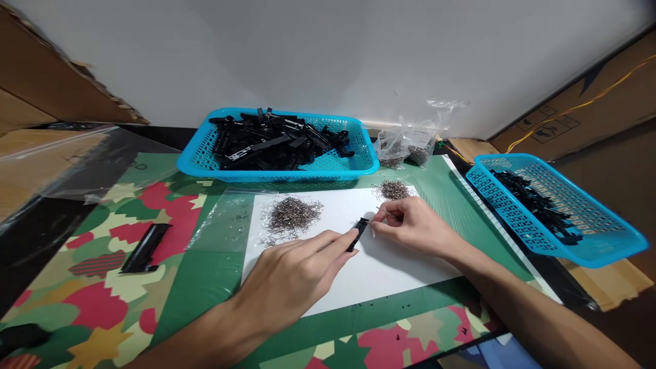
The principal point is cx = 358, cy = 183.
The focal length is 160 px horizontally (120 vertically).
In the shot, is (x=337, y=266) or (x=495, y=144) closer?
(x=337, y=266)

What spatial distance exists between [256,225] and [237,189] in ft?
0.283

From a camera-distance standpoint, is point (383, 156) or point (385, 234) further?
point (383, 156)

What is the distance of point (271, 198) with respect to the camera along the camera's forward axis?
0.867 ft

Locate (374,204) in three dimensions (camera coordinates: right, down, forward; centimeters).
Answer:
(2.9, 5.1, 29.8)

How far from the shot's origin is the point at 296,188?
0.948ft

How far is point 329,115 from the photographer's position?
356 mm

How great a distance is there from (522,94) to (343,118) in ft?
1.535

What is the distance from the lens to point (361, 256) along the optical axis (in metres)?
0.239

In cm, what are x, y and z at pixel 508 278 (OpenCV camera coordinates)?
(16.9, 14.2, 18.4)

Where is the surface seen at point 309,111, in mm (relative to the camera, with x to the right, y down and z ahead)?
(-102, -199, 341)

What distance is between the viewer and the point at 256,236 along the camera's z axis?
0.226 meters

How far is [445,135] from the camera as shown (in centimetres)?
49.7

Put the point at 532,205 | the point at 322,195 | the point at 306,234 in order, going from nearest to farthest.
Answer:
the point at 306,234, the point at 322,195, the point at 532,205

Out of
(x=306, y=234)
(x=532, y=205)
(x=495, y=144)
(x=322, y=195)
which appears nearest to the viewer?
(x=306, y=234)

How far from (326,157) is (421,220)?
0.802 ft

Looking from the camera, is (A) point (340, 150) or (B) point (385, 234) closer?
(B) point (385, 234)

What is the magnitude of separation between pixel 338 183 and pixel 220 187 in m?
0.189

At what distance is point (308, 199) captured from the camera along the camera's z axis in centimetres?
27.8

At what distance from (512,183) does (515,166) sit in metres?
0.075

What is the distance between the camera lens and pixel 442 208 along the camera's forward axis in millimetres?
328

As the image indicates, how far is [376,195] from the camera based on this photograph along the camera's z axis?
313mm

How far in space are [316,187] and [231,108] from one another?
0.238m
